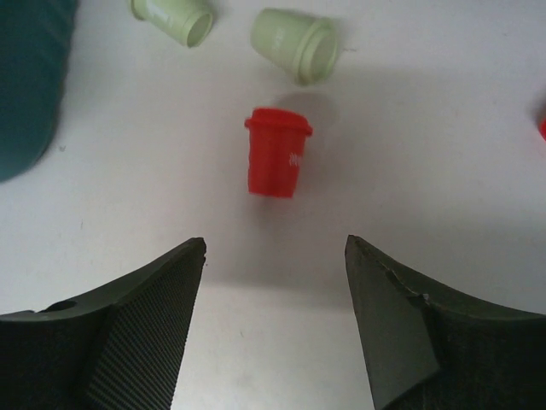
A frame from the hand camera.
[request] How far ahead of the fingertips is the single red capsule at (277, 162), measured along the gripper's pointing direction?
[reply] 4.3 centimetres
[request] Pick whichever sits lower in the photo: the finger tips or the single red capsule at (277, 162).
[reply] the finger tips
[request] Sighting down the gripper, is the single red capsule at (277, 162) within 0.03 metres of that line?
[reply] yes
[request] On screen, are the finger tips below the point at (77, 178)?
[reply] yes
